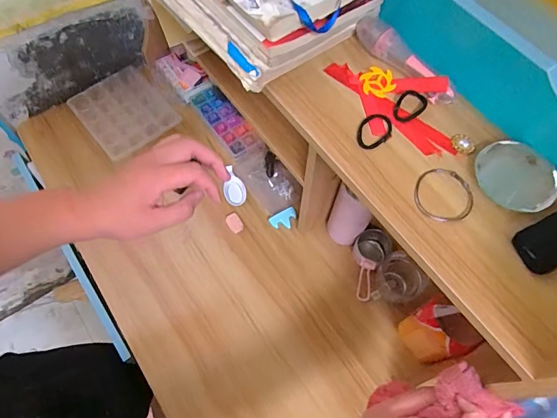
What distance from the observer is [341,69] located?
17.89 inches

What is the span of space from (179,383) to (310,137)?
516mm

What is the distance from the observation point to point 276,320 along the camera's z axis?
72.9 centimetres

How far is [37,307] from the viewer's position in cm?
139.8

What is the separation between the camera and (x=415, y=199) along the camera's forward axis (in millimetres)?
384

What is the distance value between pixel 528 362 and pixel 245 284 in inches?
20.04

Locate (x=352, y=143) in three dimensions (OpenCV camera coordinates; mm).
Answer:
(77, -68, 410)

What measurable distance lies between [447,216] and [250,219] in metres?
0.455

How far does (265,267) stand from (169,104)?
1.404 ft

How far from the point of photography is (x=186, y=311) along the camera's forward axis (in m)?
0.750

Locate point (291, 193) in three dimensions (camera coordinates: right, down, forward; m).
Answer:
(0.027, -0.031, 0.791)

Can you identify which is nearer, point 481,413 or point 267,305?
point 481,413

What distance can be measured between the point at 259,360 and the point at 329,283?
0.613ft

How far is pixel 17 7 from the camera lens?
691mm

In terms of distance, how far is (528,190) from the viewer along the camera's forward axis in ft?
1.219

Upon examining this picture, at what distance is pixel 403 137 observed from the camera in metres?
0.413

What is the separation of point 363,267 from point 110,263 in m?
0.487

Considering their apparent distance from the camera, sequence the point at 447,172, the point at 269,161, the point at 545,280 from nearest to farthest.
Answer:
the point at 545,280
the point at 447,172
the point at 269,161

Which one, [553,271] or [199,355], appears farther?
[199,355]

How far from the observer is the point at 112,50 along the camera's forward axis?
2.866ft

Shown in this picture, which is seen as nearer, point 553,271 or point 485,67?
point 553,271

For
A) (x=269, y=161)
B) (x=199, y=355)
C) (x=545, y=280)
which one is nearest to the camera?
(x=545, y=280)

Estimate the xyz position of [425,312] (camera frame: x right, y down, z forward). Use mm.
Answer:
(216, 151, 579)
